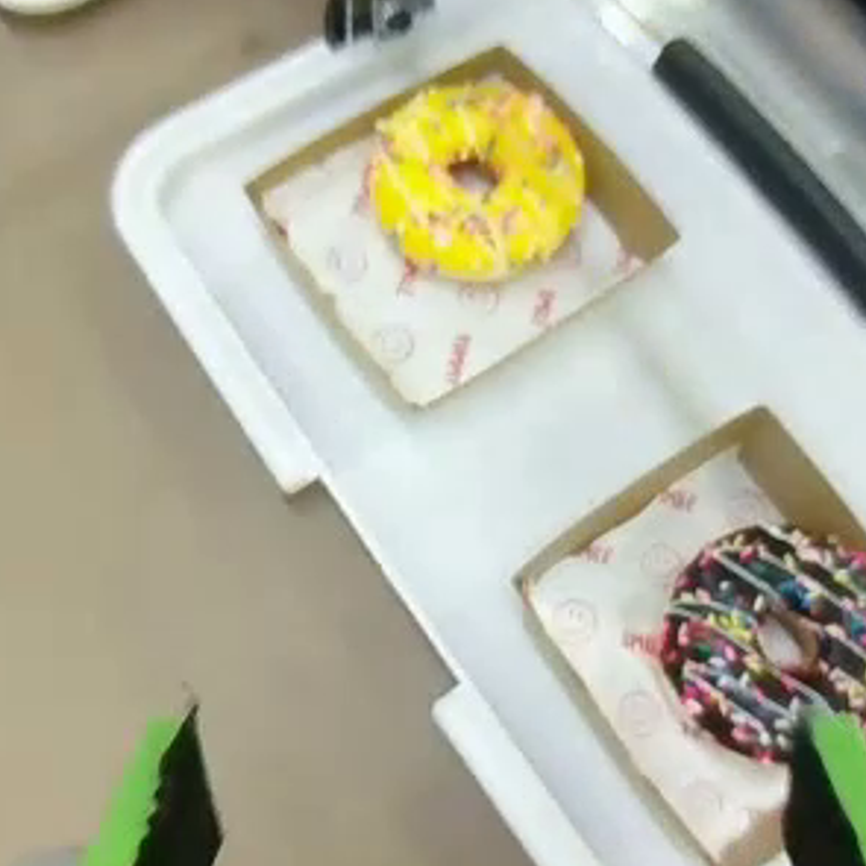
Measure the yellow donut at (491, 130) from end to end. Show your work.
Real span ≈ 9.4 cm
Edges: (368, 180), (582, 180)
Span in pixels = 582 - 368 = 214 px
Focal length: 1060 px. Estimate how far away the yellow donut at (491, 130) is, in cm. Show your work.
Distance from the camera = focal length * real span / span in pixels = 1060 * 9.4 / 214 = 46.6 cm
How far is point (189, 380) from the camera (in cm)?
44.9
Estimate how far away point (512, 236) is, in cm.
44.5
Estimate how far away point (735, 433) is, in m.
0.43
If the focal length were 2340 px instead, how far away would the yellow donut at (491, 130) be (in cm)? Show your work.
Distance from the camera = focal length * real span / span in pixels = 2340 * 9.4 / 214 = 102.8 cm
